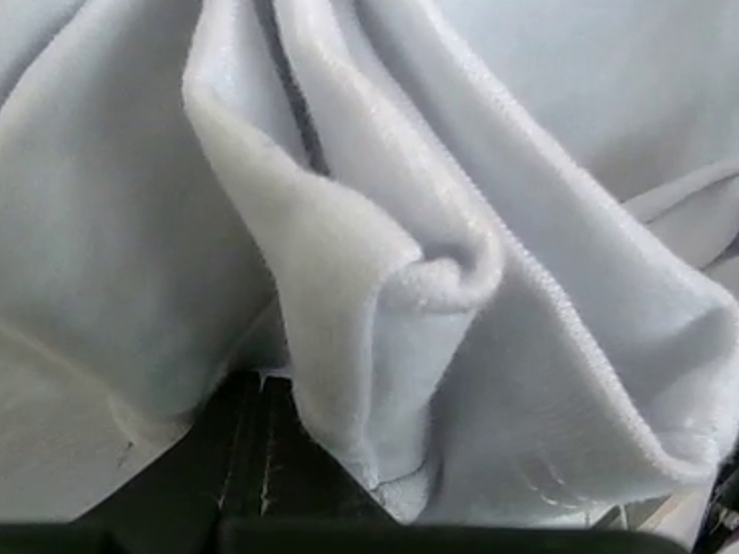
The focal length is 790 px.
Operator: I need to know: is the spot at <219, 207> over 20 centimetres from the camera?
Robot: No.
Operator: Is the spot at <37, 213> nearer than 20 centimetres to the camera or not?
Robot: Yes.
Operator: Could you work out the distance between the spot at <352, 181> and the spot at <458, 61>? Don't use digits.
Robot: Two centimetres.
Operator: Less than 20 centimetres between the lens and the spot at <352, 181>?
Robot: Yes.
